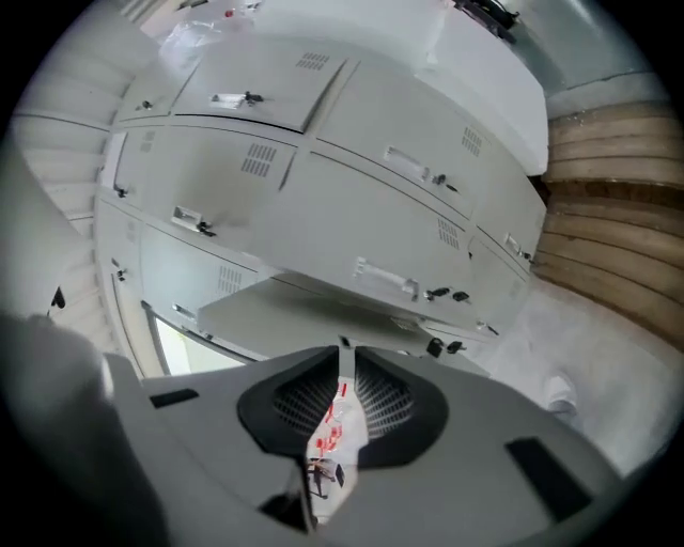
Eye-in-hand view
1. Let me know the depth of the spot at pixel x=253, y=158.
Roughly 272 mm.
2. Based on this photo, what's the distance between the spot at pixel x=327, y=402 and the spot at pixel x=224, y=176?
Roughly 427 mm.
3. Given the spot at pixel x=392, y=376 and the spot at pixel x=317, y=355, return the one closer to the camera.
The spot at pixel x=392, y=376.
4. How far into the scene is the spot at pixel x=201, y=268, counting from the camera?
Roughly 335 mm.
5. What's nearer the camera in this picture, the spot at pixel x=327, y=402 or the spot at pixel x=224, y=176?
The spot at pixel x=327, y=402.
6. The spot at pixel x=215, y=274 is how far from the camera?
Roughly 343 mm.
7. Estimate how far the spot at pixel x=392, y=376 lies from the spot at pixel x=317, y=355 in the physical scene.
Roughly 44 mm.
